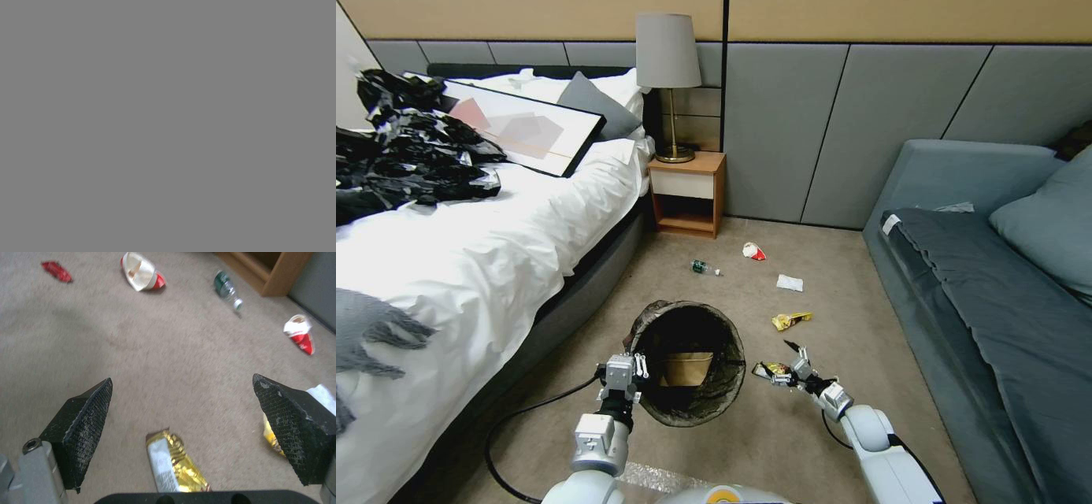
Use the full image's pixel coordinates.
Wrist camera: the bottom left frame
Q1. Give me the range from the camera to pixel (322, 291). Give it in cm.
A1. 85.2 centimetres

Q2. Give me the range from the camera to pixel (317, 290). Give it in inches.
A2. 34.1 inches

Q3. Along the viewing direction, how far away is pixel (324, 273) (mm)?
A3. 834 millimetres

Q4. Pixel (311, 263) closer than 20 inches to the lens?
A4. No

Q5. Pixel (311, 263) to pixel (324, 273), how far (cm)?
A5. 6.9 centimetres

